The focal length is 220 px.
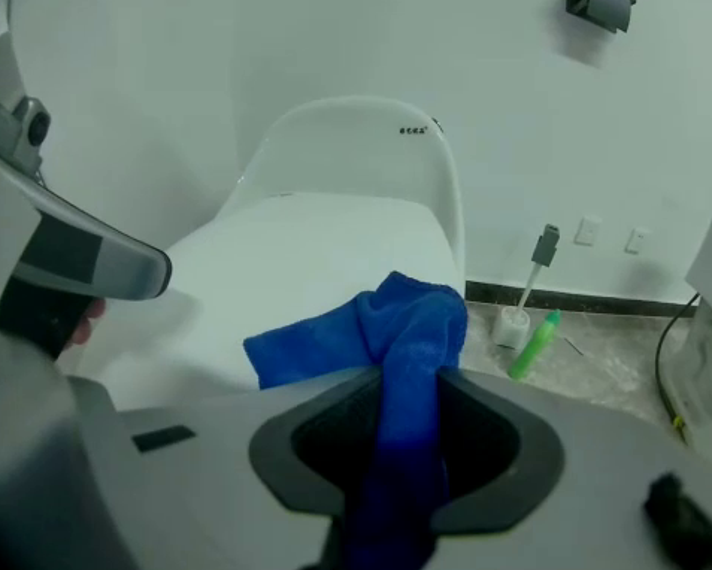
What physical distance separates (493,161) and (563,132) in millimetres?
233

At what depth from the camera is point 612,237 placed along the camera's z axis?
45.3 centimetres

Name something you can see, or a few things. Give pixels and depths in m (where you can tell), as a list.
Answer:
- lid [302,251]
- blue cloth [393,370]: 0.101 m

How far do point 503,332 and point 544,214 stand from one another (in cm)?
40.1

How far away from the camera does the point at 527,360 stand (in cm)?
48.0

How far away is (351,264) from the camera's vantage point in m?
0.224

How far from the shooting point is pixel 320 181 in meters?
0.395

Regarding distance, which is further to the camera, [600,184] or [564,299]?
[564,299]

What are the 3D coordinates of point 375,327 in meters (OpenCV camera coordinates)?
(0.010, 0.023, 0.124)

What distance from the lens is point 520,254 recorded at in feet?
2.054

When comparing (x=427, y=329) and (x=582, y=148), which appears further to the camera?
(x=582, y=148)

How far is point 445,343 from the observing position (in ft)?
0.337

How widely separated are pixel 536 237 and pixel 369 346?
2.468ft

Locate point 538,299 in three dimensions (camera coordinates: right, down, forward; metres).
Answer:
(0.681, 0.073, 0.683)

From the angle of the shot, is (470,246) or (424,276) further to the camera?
(470,246)

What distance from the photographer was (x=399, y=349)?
104mm

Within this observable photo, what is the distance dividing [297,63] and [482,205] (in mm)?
731

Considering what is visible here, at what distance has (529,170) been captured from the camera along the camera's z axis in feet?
1.545
